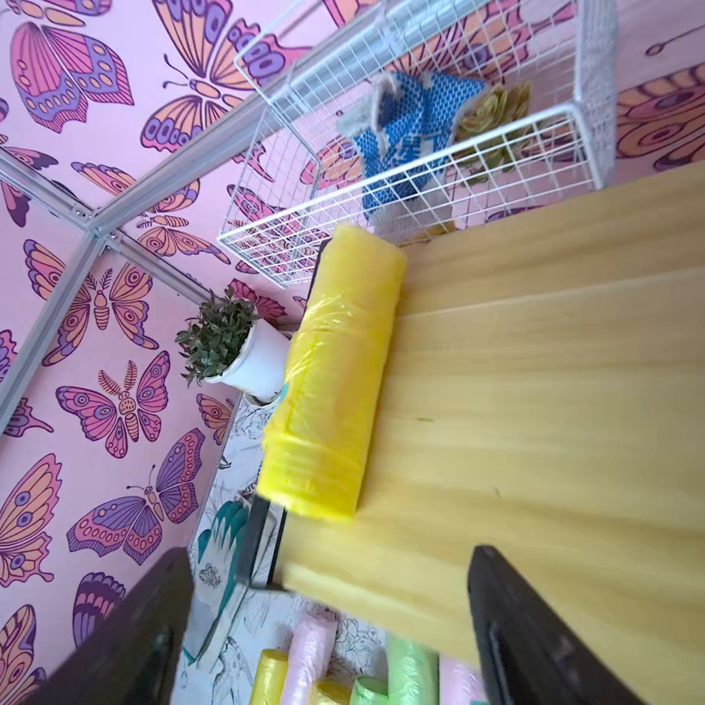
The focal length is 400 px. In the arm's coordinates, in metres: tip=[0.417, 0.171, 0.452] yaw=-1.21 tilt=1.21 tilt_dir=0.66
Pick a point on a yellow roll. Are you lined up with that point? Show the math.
Yellow roll: pixel (320, 429)
Where the gripper would land if it went straight down: (474, 607)
Error right in the picture ~ -0.040 m
Error up in the picture ~ 0.062 m
Picture right, in the arm's axes = (cos(yaw), sin(yaw)) = (cos(-1.21), sin(-1.21)) = (0.353, -0.936)
Picture up, in the arm's axes = (-sin(yaw), cos(yaw)) = (0.936, 0.353)
Move = error right * picture right + error up * picture up = -0.040 * (0.353, -0.936) + 0.062 * (0.936, 0.353) = (0.044, 0.059) m
New position = tip + move = (0.417, 0.171) + (0.044, 0.059) = (0.461, 0.230) m
Distance to move = sqrt(0.044**2 + 0.059**2) = 0.074 m
Lined up (within 0.02 m)? 0.074 >= 0.02, so no
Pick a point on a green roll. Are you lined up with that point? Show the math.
Green roll: pixel (414, 662)
Where the gripper would land if it went straight down: (474, 607)
Error right in the picture ~ -0.191 m
Error up in the picture ~ -0.016 m
Picture right, in the arm's axes = (cos(yaw), sin(yaw)) = (cos(-1.21), sin(-1.21)) = (0.353, -0.936)
Picture up, in the arm's axes = (-sin(yaw), cos(yaw)) = (0.936, 0.353)
Move = error right * picture right + error up * picture up = -0.191 * (0.353, -0.936) + (-0.016) * (0.936, 0.353) = (-0.082, 0.173) m
New position = tip + move = (0.417, 0.171) + (-0.082, 0.173) = (0.335, 0.344) m
Distance to move = sqrt((-0.082)**2 + 0.173**2) = 0.191 m
Lined up (within 0.02 m)? 0.191 >= 0.02, so no
